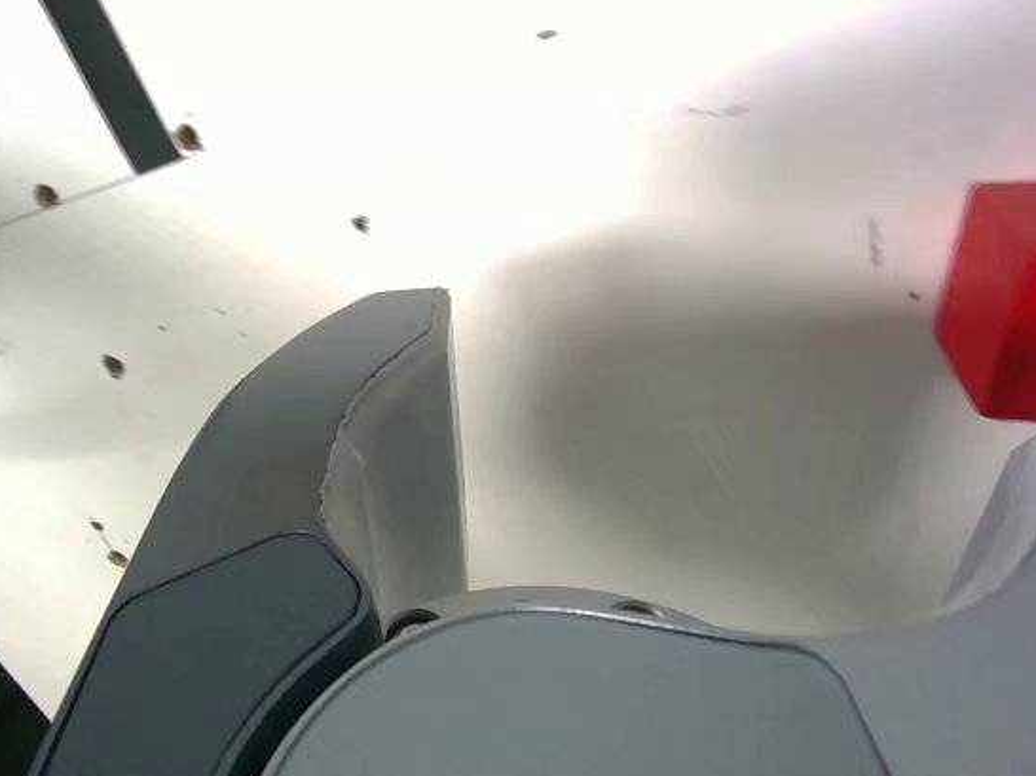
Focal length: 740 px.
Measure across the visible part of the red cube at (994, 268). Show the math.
Physical size: about 5.3 cm
Edges: (994, 183), (994, 418)
Apparent size = 418 - 183 = 235 px
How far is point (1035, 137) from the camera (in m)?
0.161
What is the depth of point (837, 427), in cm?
21.0
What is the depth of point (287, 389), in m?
0.098
